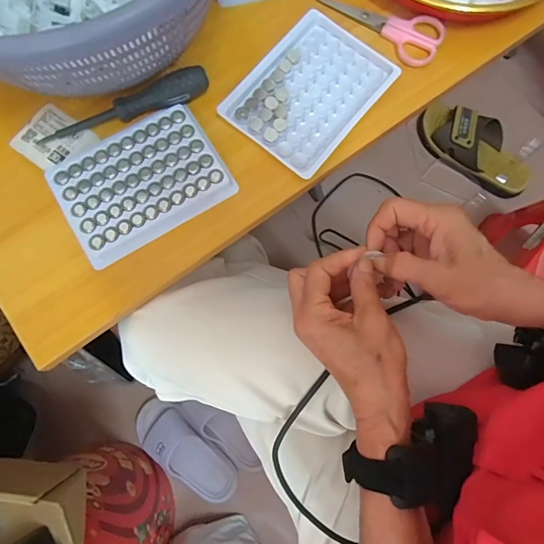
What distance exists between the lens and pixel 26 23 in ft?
1.00

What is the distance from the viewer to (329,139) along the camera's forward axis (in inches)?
12.93

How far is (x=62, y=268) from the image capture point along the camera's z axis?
0.993ft

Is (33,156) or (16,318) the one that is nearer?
(16,318)

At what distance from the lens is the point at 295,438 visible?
35.3 cm

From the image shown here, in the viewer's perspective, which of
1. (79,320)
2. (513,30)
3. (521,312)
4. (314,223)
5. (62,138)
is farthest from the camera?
(314,223)

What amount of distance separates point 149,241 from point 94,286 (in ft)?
0.18

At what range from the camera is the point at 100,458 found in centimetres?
63.4

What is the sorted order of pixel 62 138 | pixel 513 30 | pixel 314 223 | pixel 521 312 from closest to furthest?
pixel 521 312, pixel 62 138, pixel 513 30, pixel 314 223

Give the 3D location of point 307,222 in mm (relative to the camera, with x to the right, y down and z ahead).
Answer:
(75, -104, 826)

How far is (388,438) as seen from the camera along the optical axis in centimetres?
24.4

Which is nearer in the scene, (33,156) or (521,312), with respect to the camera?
(521,312)

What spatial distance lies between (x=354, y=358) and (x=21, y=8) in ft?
1.18

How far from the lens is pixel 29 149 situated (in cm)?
32.6

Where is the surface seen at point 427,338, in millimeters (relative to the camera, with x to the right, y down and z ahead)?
(135, 57, 343)

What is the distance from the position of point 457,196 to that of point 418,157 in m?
0.12

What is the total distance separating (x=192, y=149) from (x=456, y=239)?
0.21 metres

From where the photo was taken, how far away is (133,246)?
0.30m

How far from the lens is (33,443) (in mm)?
814

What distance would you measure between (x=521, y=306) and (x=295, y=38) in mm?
281

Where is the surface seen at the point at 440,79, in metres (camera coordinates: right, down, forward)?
(0.148, -0.169, 0.348)

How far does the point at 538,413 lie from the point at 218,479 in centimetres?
59.6

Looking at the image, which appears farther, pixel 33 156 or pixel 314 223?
pixel 314 223
